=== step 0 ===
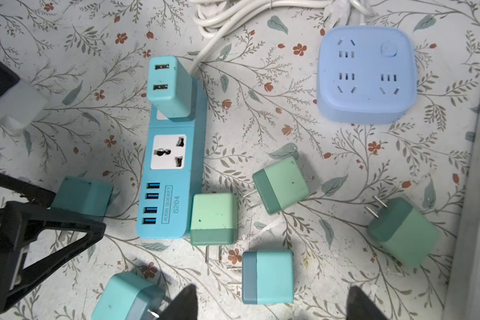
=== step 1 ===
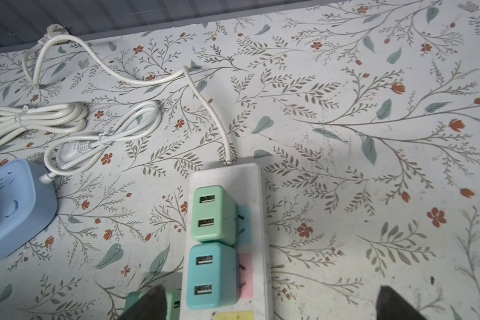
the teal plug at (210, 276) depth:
16 cm.
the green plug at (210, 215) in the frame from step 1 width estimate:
4 cm.
